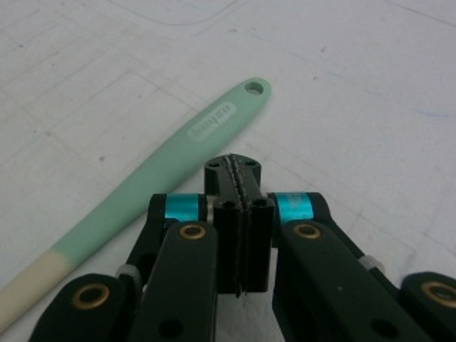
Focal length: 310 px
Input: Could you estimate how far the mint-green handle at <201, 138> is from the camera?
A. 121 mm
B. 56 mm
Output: A. 121 mm
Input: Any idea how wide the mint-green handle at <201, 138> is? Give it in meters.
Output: 0.015 m
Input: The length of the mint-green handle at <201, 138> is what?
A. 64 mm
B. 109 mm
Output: B. 109 mm
